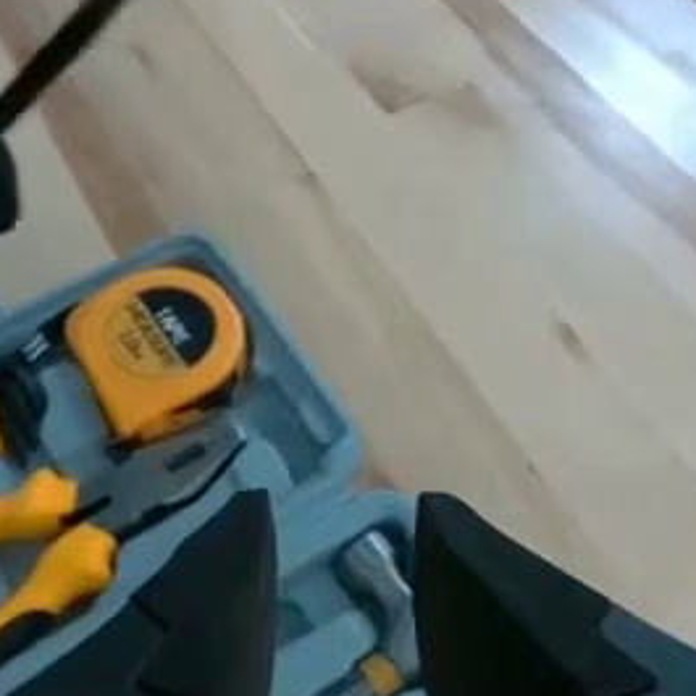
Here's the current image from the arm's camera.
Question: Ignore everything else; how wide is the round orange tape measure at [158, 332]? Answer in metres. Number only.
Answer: 0.057

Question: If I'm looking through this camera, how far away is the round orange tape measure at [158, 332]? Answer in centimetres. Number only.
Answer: 30.1

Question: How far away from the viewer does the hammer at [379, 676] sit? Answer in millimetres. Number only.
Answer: 248

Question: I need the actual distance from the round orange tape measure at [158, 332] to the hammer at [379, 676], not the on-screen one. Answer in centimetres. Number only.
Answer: 13.6

